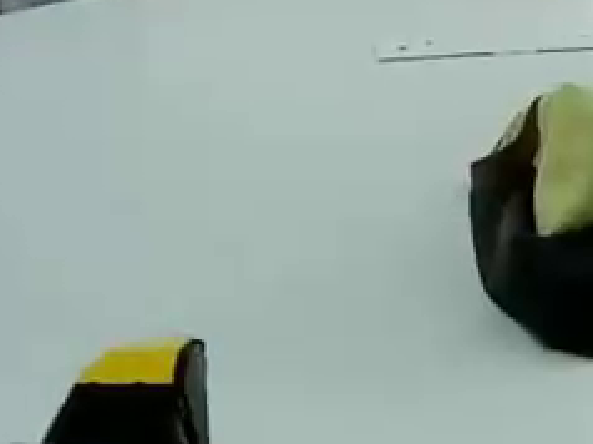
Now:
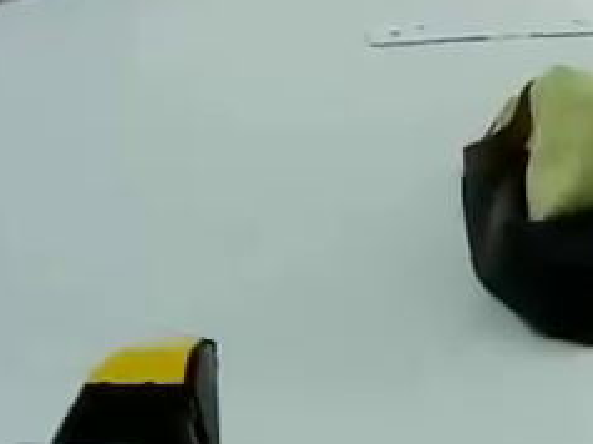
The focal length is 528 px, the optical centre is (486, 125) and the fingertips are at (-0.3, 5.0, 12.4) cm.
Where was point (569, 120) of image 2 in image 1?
[576, 137]
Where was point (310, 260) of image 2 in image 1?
[315, 271]
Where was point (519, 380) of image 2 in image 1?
[523, 391]
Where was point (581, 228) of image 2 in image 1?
[588, 243]
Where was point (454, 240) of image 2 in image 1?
[461, 254]
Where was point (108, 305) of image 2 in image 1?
[109, 310]
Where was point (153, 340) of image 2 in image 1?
[144, 340]
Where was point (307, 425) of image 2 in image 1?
[308, 430]
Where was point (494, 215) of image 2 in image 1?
[502, 230]
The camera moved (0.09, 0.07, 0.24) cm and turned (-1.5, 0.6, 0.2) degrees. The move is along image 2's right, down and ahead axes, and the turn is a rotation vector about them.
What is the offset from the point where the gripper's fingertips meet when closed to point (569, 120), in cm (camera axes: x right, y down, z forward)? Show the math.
Same point in image 1: (576, 137)
Lens distortion: small
Without the rotation = (576, 137) rotated by (1.5, -0.6, -0.2) degrees = (570, 123)
Shift in y = 123 − 120 = 3 px, too small to triangulate
Estimated depth ≈ 23.9 cm
Right of the camera = (x − centre x) × depth / focal length = (569 − 486) × 23.9 / 528 = 3.8 cm
Down from the camera = (y − centre y) × depth / focal length = (120 − 125) × 23.9 / 528 = -0.2 cm
From the fingertips = (right, down, depth) − fingertips = (3.8, -0.2, 23.9) − (-0.3, 5.0, 12.4) = (4.1, -5.2, 11.5) cm
Between the fingers? no
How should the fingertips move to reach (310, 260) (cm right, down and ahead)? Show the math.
Same point in image 1: (315, 271)
Lens distortion: too large to triangulate
Estimated depth ≈ 25.5 cm
Right of the camera ≈ -9.1 cm
Down from the camera ≈ 7.0 cm
From the fingertips = (right, down, depth) − fingertips = (-9.1, 7.0, 25.5) − (-0.3, 5.0, 12.4) = (-8.8, 2.0, 13.1) cm
Between the fingers? no
